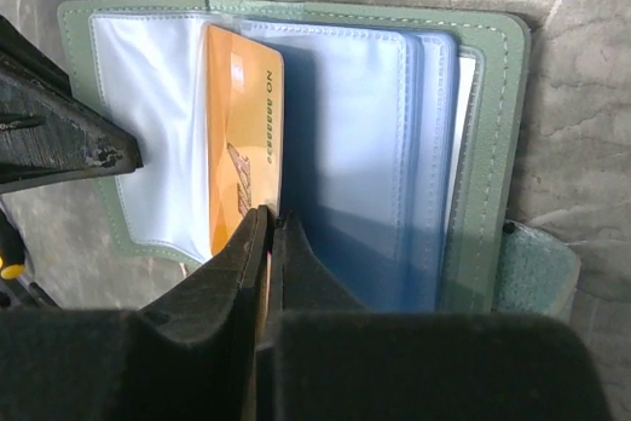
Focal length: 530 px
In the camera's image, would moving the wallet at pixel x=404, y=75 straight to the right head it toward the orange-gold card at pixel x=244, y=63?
no
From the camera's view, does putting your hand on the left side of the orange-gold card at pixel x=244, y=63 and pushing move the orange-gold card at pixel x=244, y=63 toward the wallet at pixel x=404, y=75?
yes
